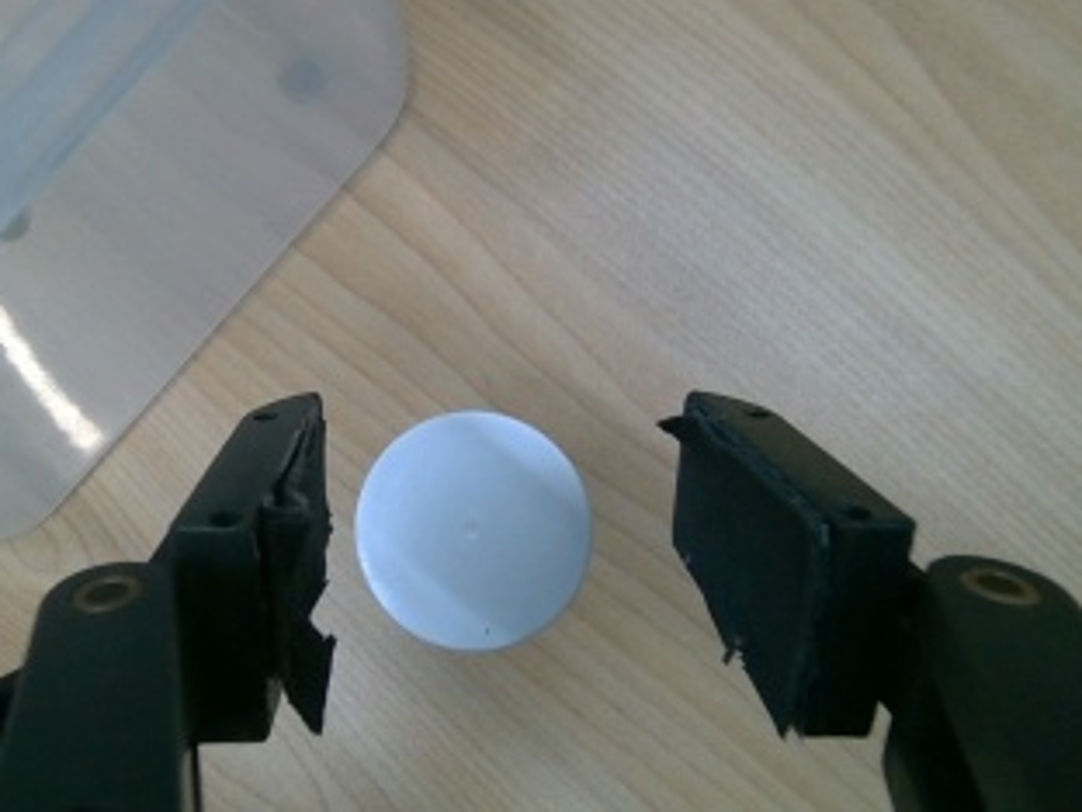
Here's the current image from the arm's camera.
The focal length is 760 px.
### Would the white cap at column 476, row 529 make it through a 4 inches-wide passage?
Yes.

